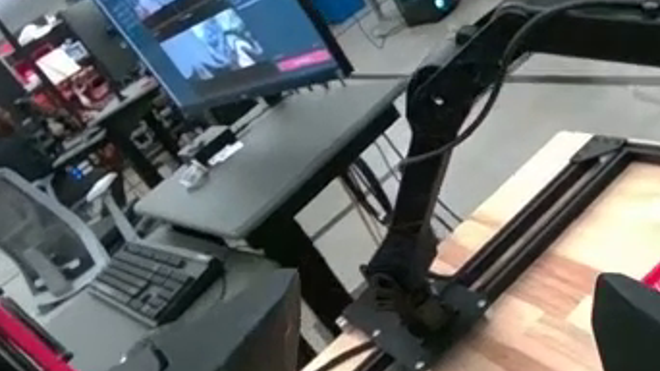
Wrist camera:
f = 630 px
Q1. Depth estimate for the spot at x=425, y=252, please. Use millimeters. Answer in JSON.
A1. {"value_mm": 704}

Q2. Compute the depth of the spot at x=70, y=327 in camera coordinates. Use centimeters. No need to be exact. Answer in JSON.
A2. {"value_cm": 134}

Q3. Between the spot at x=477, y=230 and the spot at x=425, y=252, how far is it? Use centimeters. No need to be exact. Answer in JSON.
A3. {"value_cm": 25}

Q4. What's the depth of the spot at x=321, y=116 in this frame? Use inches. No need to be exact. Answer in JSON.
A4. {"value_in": 52}

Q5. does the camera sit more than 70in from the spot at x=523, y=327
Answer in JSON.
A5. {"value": false}

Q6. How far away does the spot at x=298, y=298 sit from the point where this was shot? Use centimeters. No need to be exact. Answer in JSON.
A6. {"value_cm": 10}

